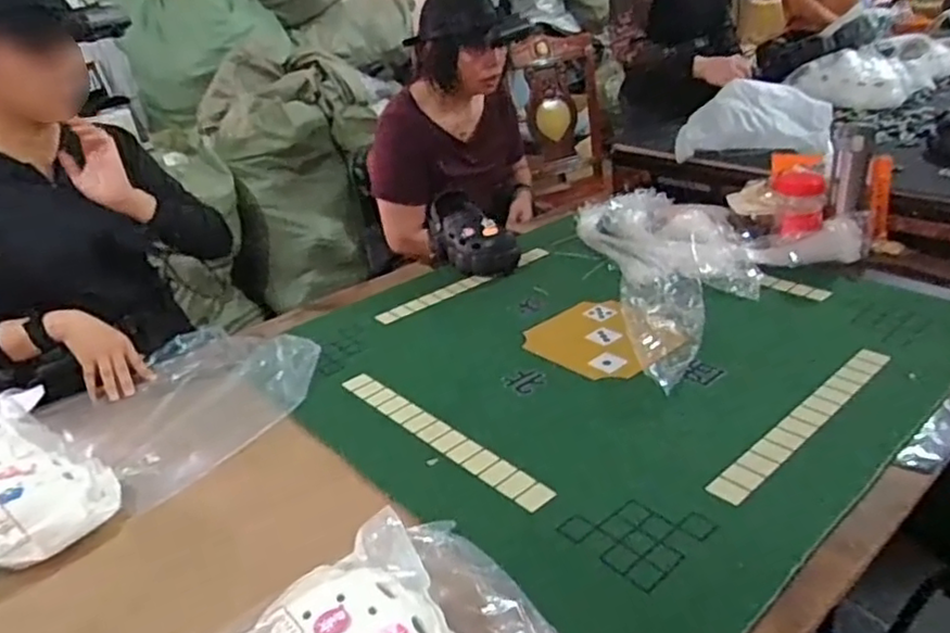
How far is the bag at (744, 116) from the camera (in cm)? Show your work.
Edges: (680, 127), (833, 119)
Actual size: about 37.7 cm
Apparent size = sqrt((833 - 680)^2 + (127 - 119)^2) = 153 px
Focal length: about 680 px
Depth = focal length * actual size / apparent size = 680 * 37.7 / 153 = 167.6 cm
